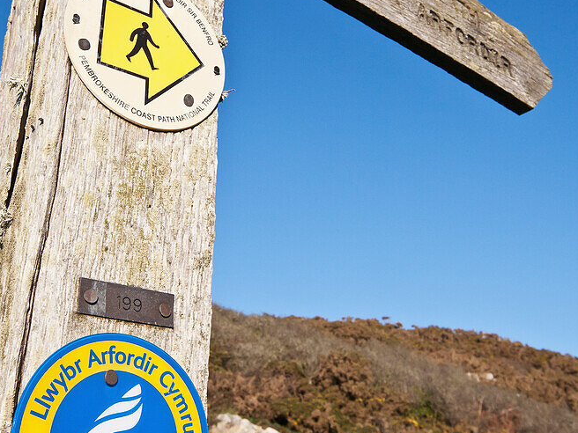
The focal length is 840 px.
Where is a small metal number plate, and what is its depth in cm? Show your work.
Position in the image: (125, 303)
Endpoints: (78, 294), (173, 311)
Size in pixels = √((173 − 78)² + (311 − 294)²) = 97 px
True size ≈ 4.4 cm
Distance = focal length × true size / size in pixels = 840 × 4.4 / 97 = 38.1 cm
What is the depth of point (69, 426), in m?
0.350
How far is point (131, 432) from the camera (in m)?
0.362
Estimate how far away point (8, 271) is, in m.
0.368
